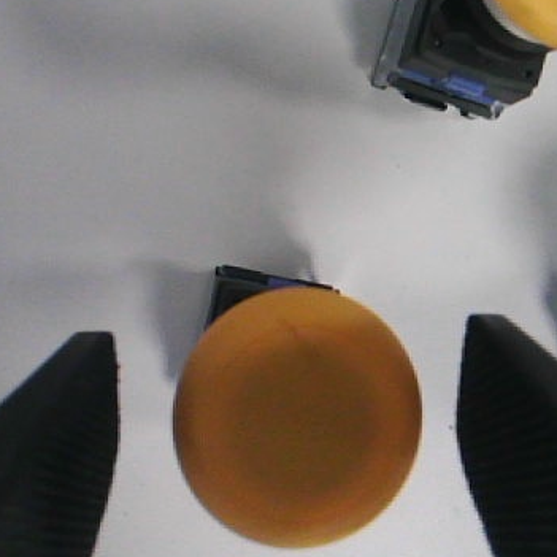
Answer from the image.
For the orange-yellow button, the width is 4.0cm.
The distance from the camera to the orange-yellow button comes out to 12.0cm.
